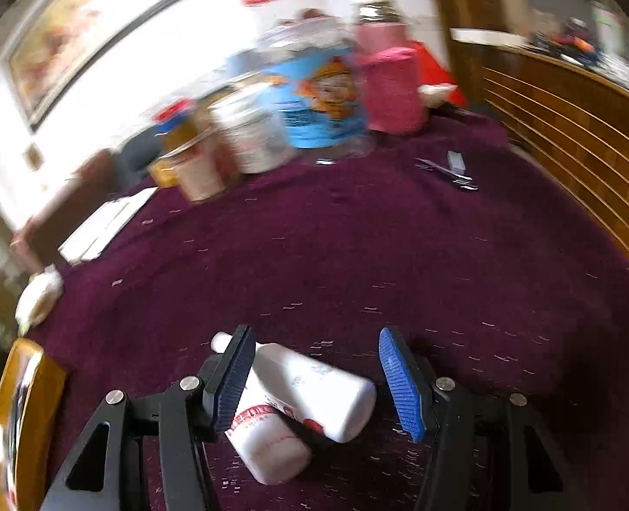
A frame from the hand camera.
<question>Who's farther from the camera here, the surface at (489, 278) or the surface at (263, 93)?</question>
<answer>surface at (263, 93)</answer>
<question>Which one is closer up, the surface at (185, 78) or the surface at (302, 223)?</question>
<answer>surface at (302, 223)</answer>
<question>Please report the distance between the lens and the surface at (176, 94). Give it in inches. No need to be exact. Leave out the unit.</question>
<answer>50</answer>
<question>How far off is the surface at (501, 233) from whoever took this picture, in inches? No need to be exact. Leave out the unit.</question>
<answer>6</answer>
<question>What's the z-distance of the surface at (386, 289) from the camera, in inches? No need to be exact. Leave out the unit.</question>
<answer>6</answer>
